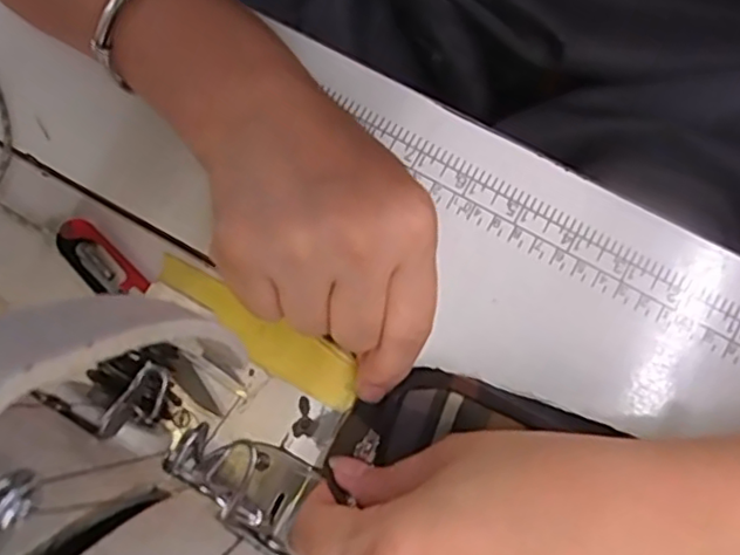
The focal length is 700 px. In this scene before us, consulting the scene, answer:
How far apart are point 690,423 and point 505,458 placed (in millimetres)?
108

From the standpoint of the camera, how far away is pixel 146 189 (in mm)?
313

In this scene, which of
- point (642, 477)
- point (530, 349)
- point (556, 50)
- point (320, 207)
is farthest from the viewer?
point (556, 50)

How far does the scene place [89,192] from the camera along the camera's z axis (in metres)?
0.318

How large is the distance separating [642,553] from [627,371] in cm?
10.3

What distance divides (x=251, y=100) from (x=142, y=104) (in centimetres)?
7.9

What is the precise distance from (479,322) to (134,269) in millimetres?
153

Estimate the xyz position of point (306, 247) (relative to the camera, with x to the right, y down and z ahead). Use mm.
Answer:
(-21, -10, 233)

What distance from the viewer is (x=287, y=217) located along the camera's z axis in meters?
0.236

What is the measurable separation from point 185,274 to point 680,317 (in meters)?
0.213

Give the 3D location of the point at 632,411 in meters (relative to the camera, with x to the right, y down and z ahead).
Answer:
(0.109, 0.056, 0.294)

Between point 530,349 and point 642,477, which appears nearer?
point 642,477

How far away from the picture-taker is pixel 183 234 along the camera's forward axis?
31.3 centimetres

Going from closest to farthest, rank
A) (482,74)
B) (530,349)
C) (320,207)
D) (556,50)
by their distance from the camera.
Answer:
(320,207) → (530,349) → (556,50) → (482,74)

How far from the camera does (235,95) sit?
0.263 metres

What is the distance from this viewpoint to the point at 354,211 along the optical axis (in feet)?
0.771

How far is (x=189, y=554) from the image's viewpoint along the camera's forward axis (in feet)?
0.296

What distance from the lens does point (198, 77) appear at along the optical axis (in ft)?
0.876

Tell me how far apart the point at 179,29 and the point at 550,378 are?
20.6 centimetres

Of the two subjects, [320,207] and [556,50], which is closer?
[320,207]

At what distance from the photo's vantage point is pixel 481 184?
1.022 ft

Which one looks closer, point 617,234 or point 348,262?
point 348,262

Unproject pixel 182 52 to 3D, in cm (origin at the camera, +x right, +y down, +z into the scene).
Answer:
(-7.2, -8.7, 26.9)
